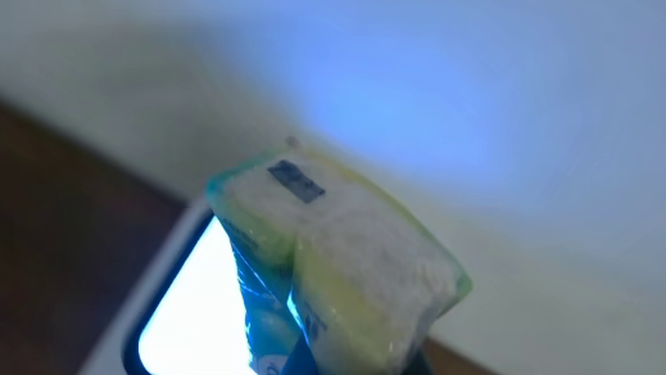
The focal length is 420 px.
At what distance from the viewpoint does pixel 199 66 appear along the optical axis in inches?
9.18

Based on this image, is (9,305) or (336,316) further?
(9,305)

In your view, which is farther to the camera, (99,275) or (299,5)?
(99,275)

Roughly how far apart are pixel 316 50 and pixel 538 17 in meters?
0.098

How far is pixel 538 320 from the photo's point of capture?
25.1 cm

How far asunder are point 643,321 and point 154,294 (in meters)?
0.259

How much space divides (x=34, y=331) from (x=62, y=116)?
15.5 cm

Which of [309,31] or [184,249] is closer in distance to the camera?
[309,31]

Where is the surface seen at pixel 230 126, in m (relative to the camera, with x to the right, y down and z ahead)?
(-0.061, -0.036, 0.252)

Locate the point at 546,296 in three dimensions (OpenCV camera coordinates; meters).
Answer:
(0.125, 0.064, 0.237)

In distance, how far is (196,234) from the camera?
0.750ft

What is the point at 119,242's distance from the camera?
0.277m

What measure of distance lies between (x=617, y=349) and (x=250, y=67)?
0.269m

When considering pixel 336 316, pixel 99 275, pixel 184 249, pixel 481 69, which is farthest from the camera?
pixel 99 275

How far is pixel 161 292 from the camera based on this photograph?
0.663 ft

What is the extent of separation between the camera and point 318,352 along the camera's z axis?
0.245ft

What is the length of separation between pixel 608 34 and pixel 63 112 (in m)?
0.334

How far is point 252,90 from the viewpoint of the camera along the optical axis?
23.1cm

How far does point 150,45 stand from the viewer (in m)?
0.236

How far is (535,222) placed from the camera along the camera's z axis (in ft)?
0.697

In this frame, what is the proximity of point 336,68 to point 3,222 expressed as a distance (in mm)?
228

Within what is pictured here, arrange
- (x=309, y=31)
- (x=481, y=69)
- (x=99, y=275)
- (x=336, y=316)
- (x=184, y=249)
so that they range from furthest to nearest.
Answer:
1. (x=99, y=275)
2. (x=184, y=249)
3. (x=309, y=31)
4. (x=481, y=69)
5. (x=336, y=316)

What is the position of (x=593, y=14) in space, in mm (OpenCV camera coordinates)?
(97, -64, 150)
